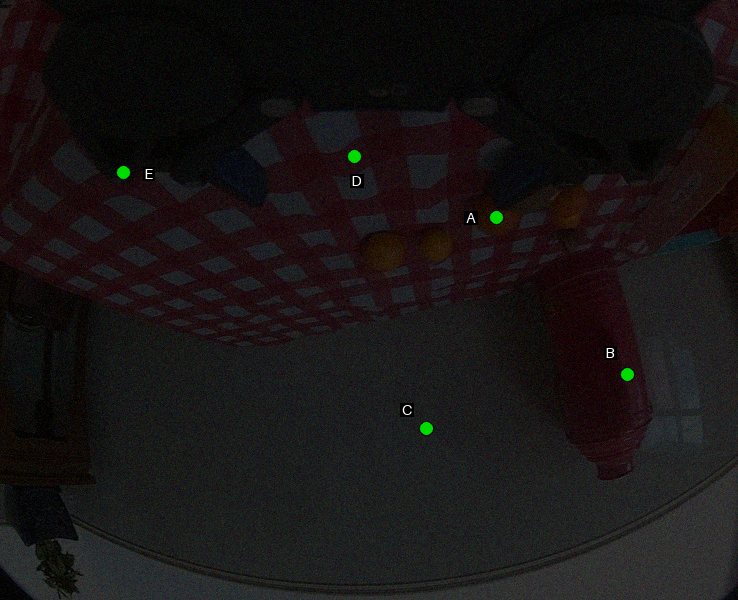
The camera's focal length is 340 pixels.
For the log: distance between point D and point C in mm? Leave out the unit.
501

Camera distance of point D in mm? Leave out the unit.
218

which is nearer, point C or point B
point B

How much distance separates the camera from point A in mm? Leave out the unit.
273

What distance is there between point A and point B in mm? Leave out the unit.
338

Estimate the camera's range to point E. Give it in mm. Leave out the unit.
71

